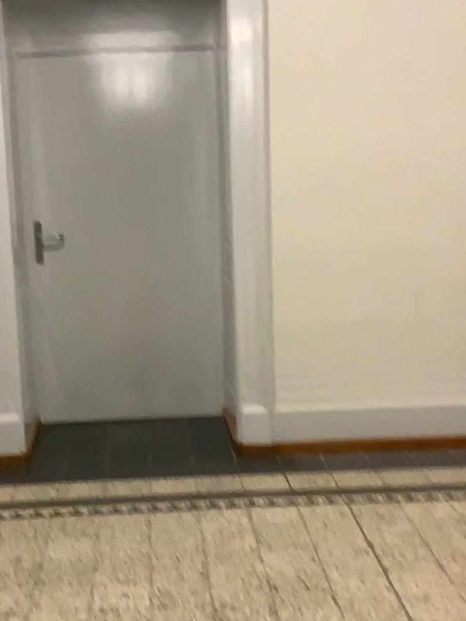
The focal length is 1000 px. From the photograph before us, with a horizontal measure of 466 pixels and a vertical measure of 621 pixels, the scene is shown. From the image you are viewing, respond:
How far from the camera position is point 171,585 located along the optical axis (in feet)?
11.2

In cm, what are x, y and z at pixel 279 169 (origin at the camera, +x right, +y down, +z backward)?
(21, -65, -459)

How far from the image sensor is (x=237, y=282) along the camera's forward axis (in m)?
4.63

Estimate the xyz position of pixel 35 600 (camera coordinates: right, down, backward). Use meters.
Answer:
(-0.66, 0.97, -3.34)

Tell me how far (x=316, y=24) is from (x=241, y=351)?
1526 mm

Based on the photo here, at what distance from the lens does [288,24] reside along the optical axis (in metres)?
4.49

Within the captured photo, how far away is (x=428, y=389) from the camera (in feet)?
15.8

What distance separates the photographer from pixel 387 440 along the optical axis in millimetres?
4817

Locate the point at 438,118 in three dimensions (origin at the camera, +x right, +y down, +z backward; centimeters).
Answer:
(93, -88, -460)

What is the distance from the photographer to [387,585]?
3.43m

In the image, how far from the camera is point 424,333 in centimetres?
476

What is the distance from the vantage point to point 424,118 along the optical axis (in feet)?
15.1

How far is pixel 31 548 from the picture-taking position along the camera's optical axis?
12.4 ft
